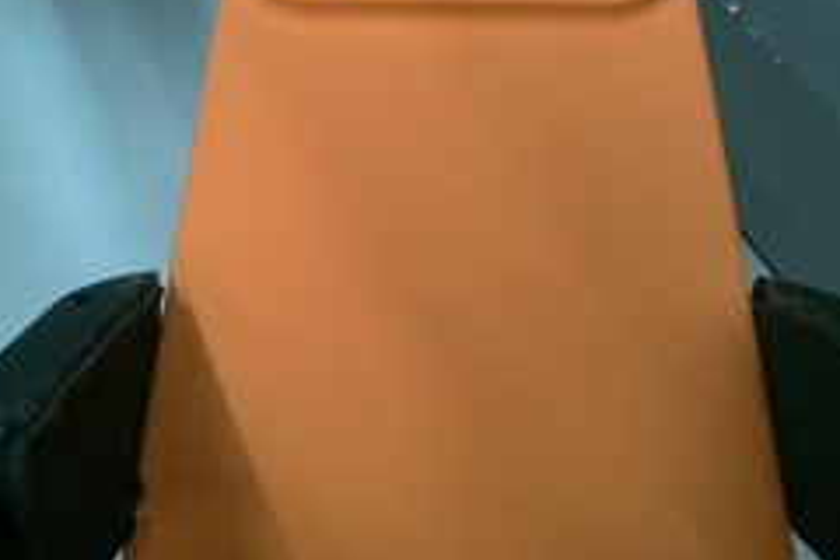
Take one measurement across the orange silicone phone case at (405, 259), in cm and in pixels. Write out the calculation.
Real span ≈ 6.2 cm
Edge pixels: (176, 259), (740, 259)
Span in pixels = 740 − 176 = 564 px
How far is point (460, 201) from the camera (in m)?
0.086
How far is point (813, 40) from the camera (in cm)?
19.8
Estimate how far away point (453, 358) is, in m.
0.078
